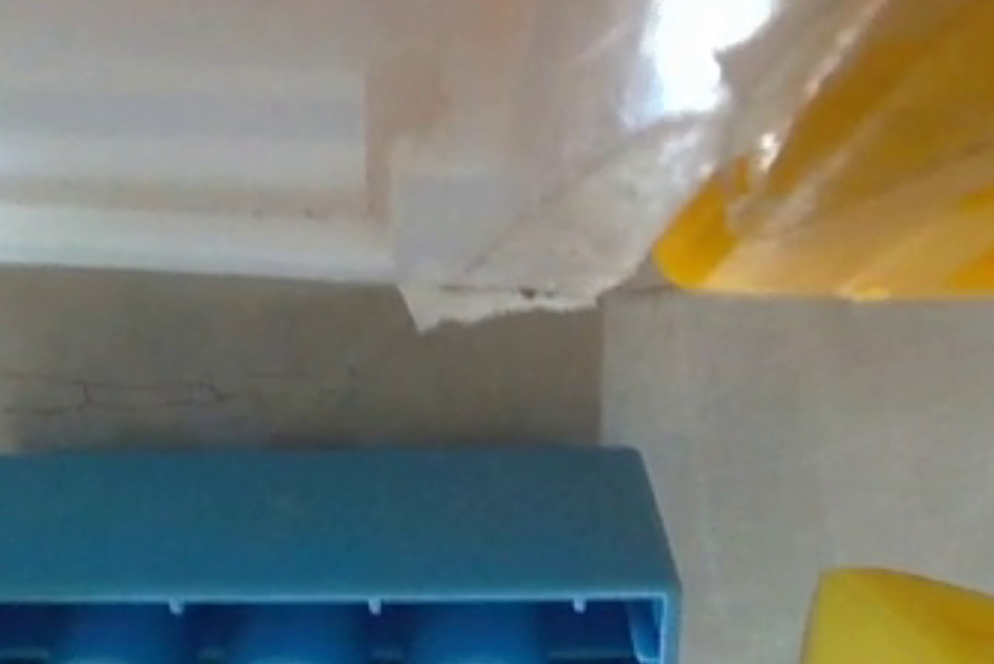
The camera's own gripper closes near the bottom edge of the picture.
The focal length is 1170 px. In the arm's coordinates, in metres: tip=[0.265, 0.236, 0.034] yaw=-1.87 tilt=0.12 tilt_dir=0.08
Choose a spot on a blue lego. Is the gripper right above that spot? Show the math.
Blue lego: pixel (236, 656)
Spot straight below the gripper: (372, 613)
Gap right in the image ≈ -0.011 m
Gap up in the image ≈ -0.003 m
Image right, in the arm's axes = (cos(yaw), sin(yaw)) = (cos(-1.87), sin(-1.87)) = (-0.295, -0.956)
Image up, in the arm's axes = (-sin(yaw), cos(yaw)) = (0.956, -0.295)
Move = gap right * image right + gap up * image up = -0.011 * (-0.295, -0.956) + (-0.003) * (0.956, -0.295) = (0.000, 0.011) m
New position = tip + move = (0.265, 0.236) + (0.000, 0.011) = (0.265, 0.247) m
Length of the move = sqrt(0.000^2 + 0.011^2) = 0.011 m
Lined up (within 0.02 m)? 0.011 < 0.02, so yes
